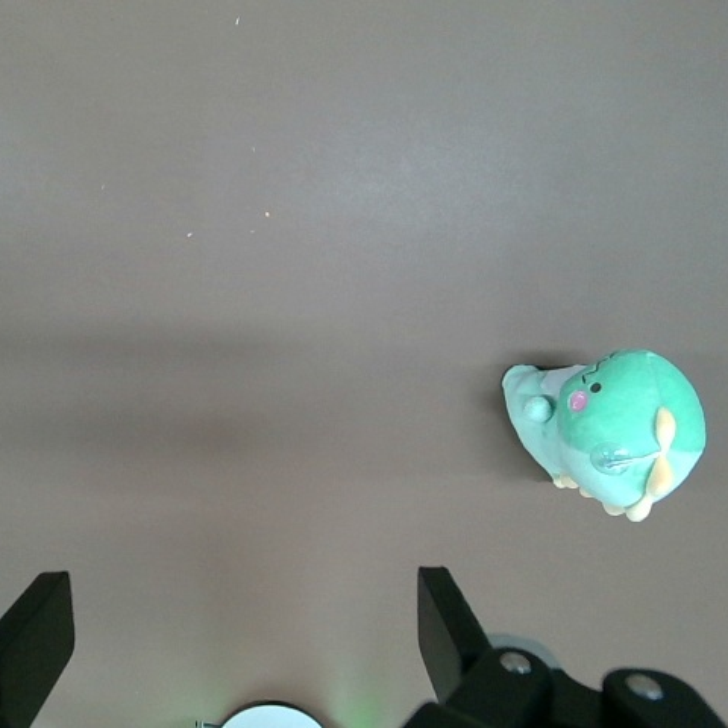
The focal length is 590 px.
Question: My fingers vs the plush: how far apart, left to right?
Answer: 0.26 meters right

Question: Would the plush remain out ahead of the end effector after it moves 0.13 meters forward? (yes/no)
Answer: yes

